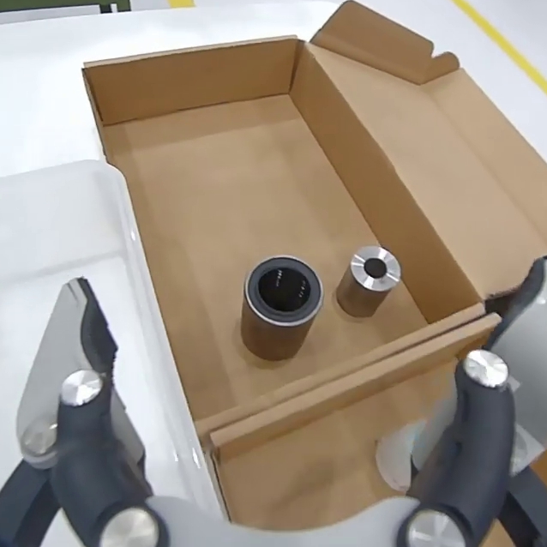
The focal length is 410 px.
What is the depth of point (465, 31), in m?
1.922
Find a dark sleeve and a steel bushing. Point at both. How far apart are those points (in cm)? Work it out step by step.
Dark sleeve: at (277, 314), depth ≈ 25.7 cm
Steel bushing: at (372, 282), depth ≈ 30.4 cm
Difference across the image ≈ 7.0 cm
Depth difference = 30.4 − 25.7 = 4.7 cm
Straight-line distance = √(difference across the image² + depth difference²) = √(7.0² + 4.7²) = 8.4 cm
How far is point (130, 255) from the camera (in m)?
0.234
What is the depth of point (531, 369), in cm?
8.5
